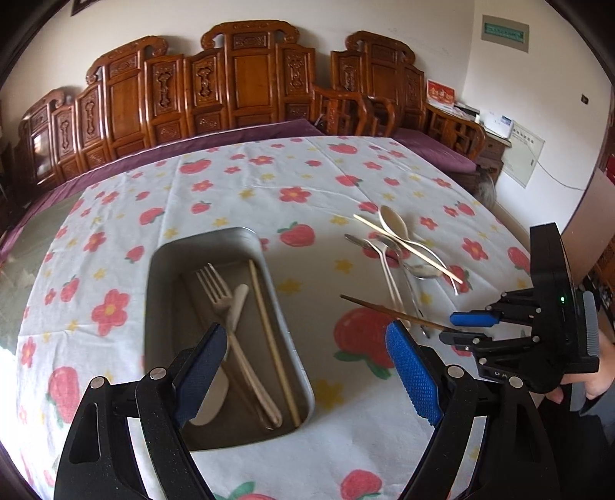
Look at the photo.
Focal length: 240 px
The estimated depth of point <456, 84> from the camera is 48.1 inches.
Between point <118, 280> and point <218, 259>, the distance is 6.3 inches.
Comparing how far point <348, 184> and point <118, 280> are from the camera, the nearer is point <118, 280>.
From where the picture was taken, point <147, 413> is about 1.8 inches away.
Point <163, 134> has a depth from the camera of 36.9 inches.
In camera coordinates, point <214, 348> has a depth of 3.7 inches.
